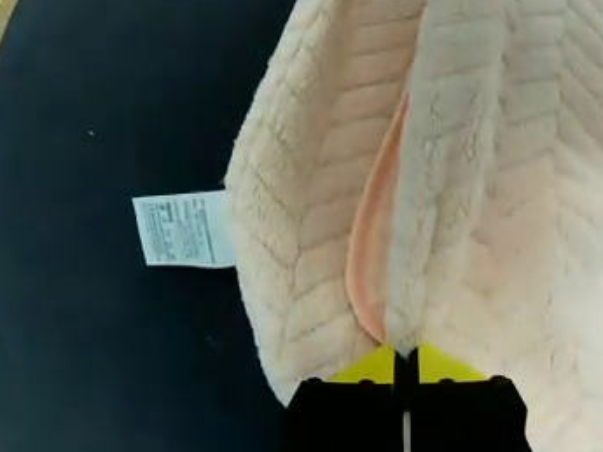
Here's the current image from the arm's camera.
Q1. So which is further, the spot at (247, 206) or the spot at (168, 147)?
A1. Looks like the spot at (168, 147).

Q2. Based on this photo, what's the distance between the spot at (546, 346) and the spot at (168, 147), in m? Round it.
A2. About 0.17 metres apart.

Q3. quick check: the spot at (546, 346) or the spot at (186, 379) closer to cam?
A3. Closer: the spot at (546, 346)

Q4. what depth is the spot at (140, 253) at
I need it in m. Round it.
A4. 0.16 metres.

Q5. Between the spot at (145, 295) and the spot at (322, 20), what's the distance, in m? Round it.
A5. 0.14 metres

Q6. Say which is more distant from the camera: the spot at (145, 295) or the spot at (322, 20).
A6. The spot at (145, 295) is farther.

Q7. Using depth, how far is the spot at (247, 206) from the spot at (140, 253), in m? Round it.
A7. Best guess: 0.07 metres.

